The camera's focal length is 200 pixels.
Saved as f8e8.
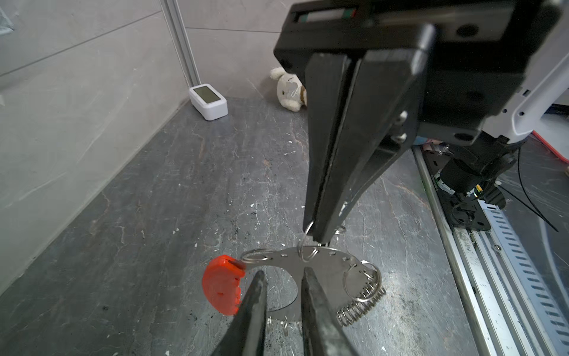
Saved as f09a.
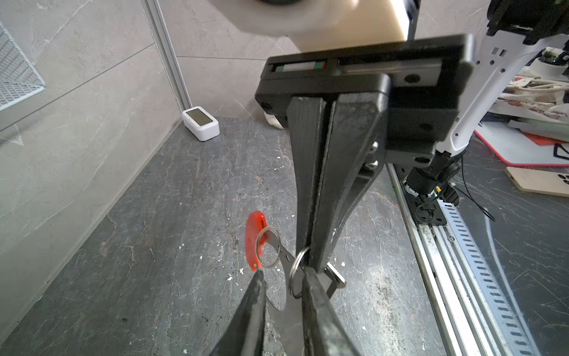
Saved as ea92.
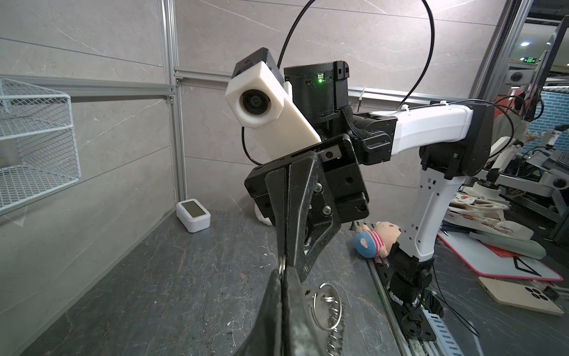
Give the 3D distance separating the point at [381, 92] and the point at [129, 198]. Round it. around 83 centimeters
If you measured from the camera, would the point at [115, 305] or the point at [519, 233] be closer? the point at [115, 305]
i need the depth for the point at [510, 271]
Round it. around 65 centimeters
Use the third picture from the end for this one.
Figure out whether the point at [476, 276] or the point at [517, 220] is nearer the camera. the point at [476, 276]
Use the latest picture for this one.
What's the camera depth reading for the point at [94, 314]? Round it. around 42 centimeters
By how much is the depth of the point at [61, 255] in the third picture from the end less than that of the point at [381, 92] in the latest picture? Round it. 29 centimeters
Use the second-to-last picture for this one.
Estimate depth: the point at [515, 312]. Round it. around 35 centimeters
